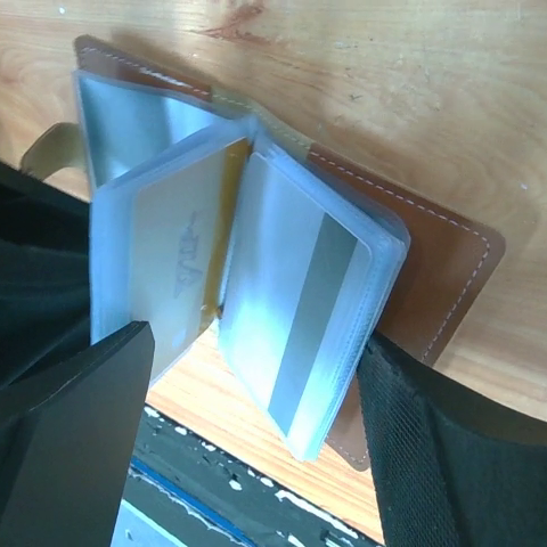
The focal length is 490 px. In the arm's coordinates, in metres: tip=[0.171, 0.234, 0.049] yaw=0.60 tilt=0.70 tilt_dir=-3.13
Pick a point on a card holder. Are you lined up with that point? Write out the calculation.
Card holder: at (455, 253)
Where the gripper would land if it went straight down: (273, 315)
Error right in the picture ≈ 0.046 m
Error up in the picture ≈ 0.027 m
Picture right, in the arm's axes = (cos(yaw), sin(yaw)) = (cos(0.60), sin(0.60)) = (0.825, 0.565)
Picture up, in the arm's axes = (-sin(yaw), cos(yaw)) = (-0.565, 0.825)
Move = error right × picture right + error up × picture up = 0.046 × (0.825, 0.565) + 0.027 × (-0.565, 0.825) = (0.023, 0.048) m
Target = tip + move = (0.171, 0.234) + (0.023, 0.048) = (0.194, 0.282) m
Length of the move = √(0.023² + 0.048²) = 0.053 m
Lined up (within 0.02 m)? 0.053 ≥ 0.02, so no
